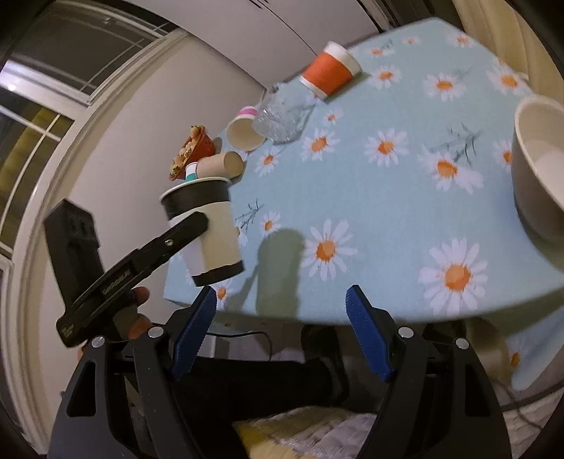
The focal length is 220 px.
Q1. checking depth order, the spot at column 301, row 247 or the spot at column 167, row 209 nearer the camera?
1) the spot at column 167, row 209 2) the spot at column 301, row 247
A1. 1

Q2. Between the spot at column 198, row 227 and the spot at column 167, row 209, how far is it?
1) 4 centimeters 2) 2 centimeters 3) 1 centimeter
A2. 1

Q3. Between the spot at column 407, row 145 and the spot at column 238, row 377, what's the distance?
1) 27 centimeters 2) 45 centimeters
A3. 2

